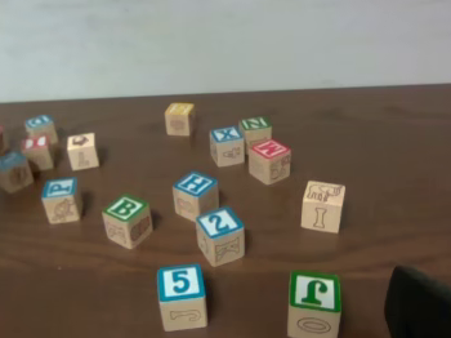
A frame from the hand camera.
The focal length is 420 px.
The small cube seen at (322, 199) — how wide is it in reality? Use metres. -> Approximately 0.028 metres.
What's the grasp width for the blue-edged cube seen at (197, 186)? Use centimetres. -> 3.9 centimetres wide.
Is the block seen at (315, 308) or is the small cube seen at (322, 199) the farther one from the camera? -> It would be the small cube.
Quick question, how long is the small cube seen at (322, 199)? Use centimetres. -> Looks like 3.9 centimetres.
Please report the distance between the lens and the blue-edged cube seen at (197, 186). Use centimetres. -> Roughly 36.4 centimetres.
